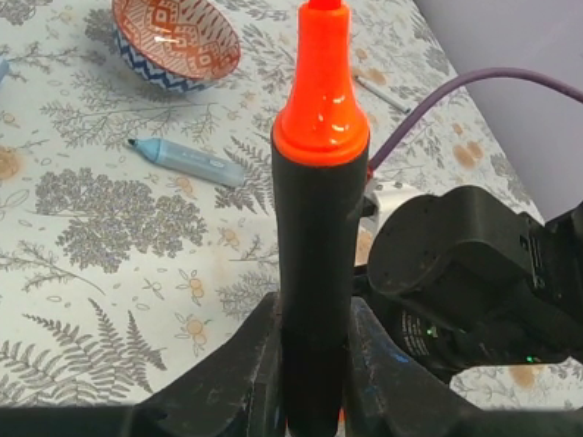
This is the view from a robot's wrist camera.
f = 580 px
Prompt: Which is at less depth: the spot at (329, 313) or the spot at (467, 162)?
Response: spot at (329, 313)

Prompt: Tell me how far into the scene the spot at (454, 182) sits, measured from the camera. [inches] No need to be exact.
Response: 29

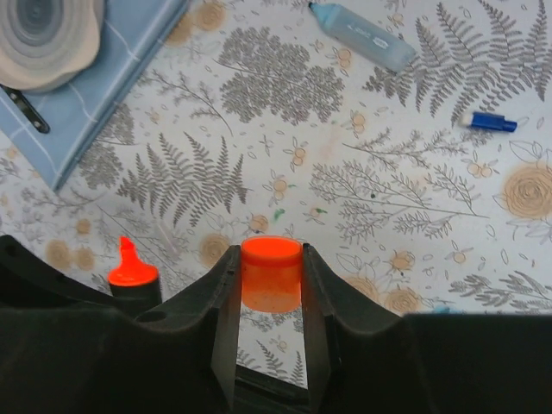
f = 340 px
Prompt: Which is at less depth: the spot at (109, 161) or the spot at (516, 310)?
Response: spot at (516, 310)

Prompt: Tell me how far into the scene the spot at (34, 110) sits, measured from the camera. [inches] No need to be exact.
Response: 16

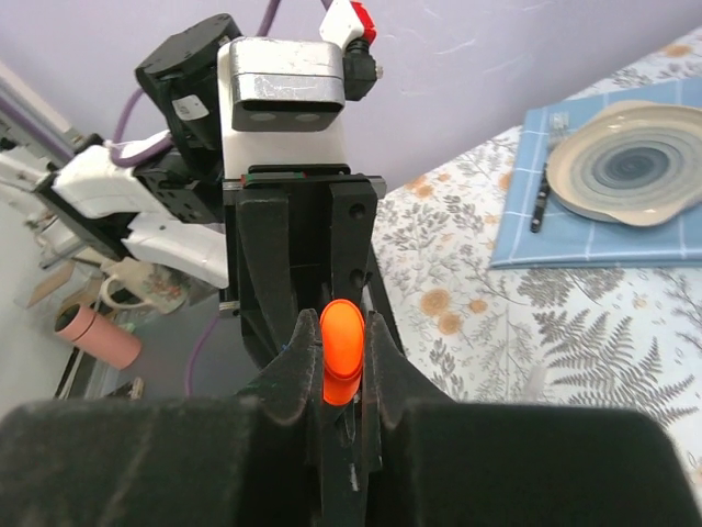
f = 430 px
Prompt: Which is at less depth: the spot at (337, 235) or the spot at (520, 276)?
Response: spot at (337, 235)

Prompt: Tell me how far into the scene the spot at (312, 171) sits, measured from the camera. [inches] No need to be exact.
Response: 8

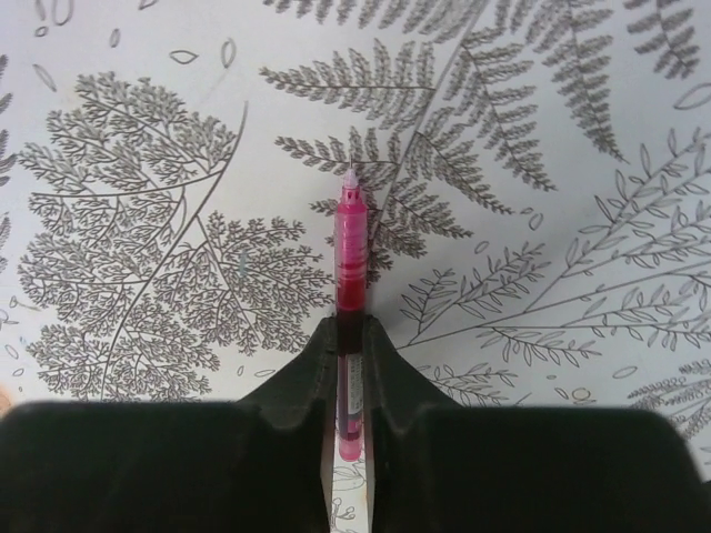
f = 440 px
Prompt: Tell me how far into the scene the spot at (297, 302) sits, measured from the camera. [inches] No need to be exact.
Response: 6

